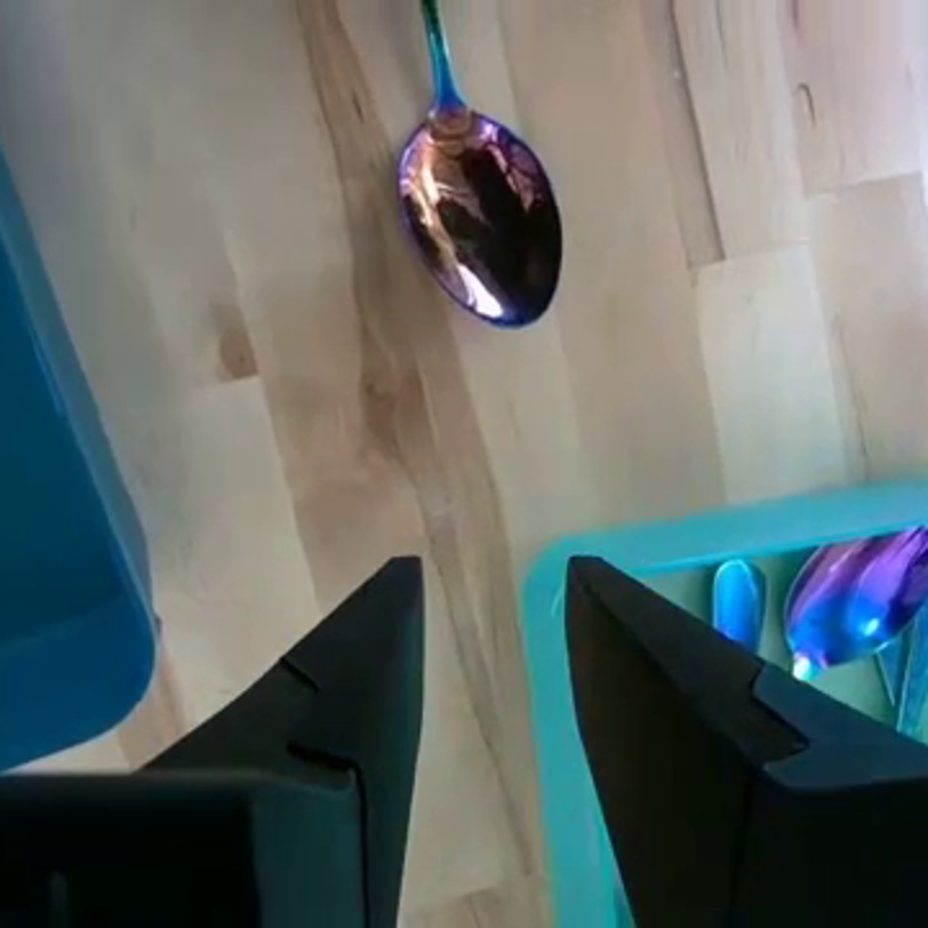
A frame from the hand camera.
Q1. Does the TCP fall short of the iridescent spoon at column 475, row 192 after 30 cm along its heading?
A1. No

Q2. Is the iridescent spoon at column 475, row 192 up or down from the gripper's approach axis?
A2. Up

